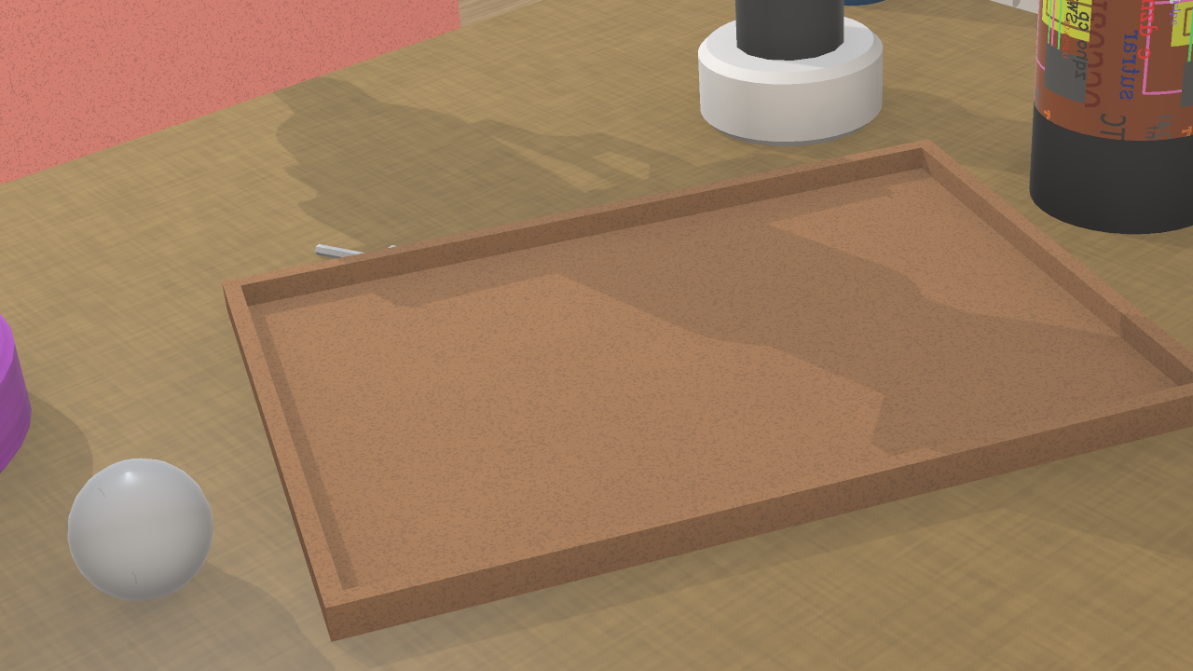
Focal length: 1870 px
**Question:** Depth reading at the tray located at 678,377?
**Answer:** 65.5 centimetres

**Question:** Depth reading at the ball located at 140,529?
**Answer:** 54.3 centimetres

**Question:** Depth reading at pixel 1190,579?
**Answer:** 54.4 centimetres

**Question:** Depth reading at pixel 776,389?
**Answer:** 64.4 centimetres

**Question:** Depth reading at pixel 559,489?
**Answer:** 60.0 centimetres

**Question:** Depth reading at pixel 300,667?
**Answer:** 53.6 centimetres

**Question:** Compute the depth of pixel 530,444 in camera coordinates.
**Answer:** 62.4 centimetres

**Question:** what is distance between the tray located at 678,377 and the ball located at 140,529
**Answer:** 20.1 centimetres

